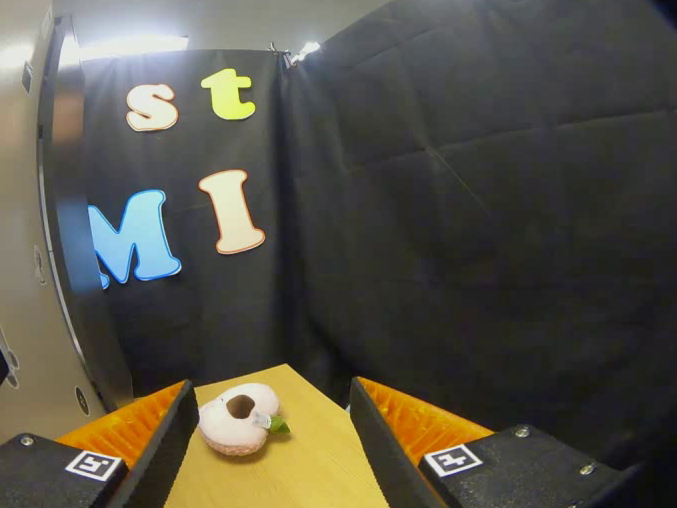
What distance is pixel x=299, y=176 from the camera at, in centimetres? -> 98.5 centimetres
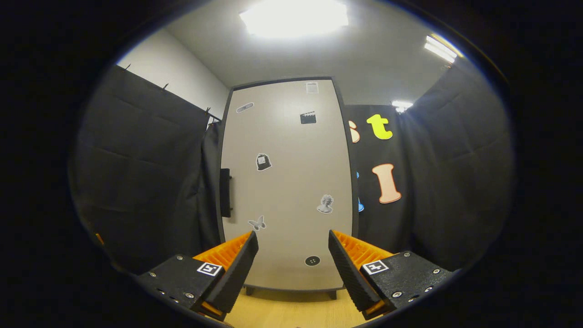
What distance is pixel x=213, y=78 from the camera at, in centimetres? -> 166.8 centimetres
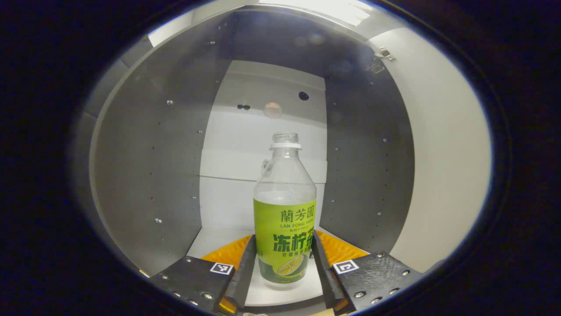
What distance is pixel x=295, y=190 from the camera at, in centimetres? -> 10.2 centimetres
